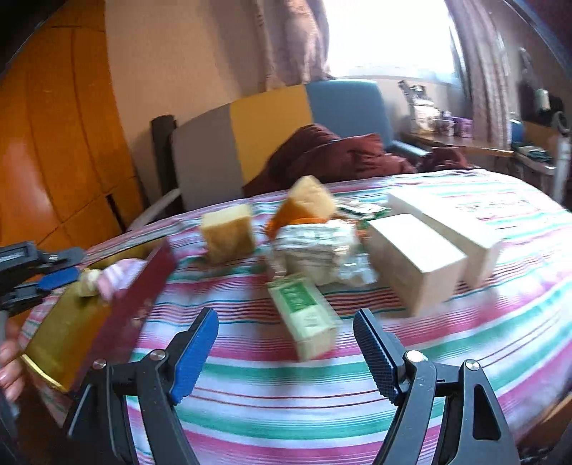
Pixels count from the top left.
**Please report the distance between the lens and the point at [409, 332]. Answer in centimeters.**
15 centimeters.

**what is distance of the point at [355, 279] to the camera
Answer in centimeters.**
Maybe 18 centimeters.

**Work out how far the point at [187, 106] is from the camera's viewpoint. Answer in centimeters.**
About 101 centimeters from the camera.

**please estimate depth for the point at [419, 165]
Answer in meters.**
0.52 meters, roughly.

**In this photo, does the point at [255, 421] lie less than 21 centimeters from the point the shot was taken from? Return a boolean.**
true

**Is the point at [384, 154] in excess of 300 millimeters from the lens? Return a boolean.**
true

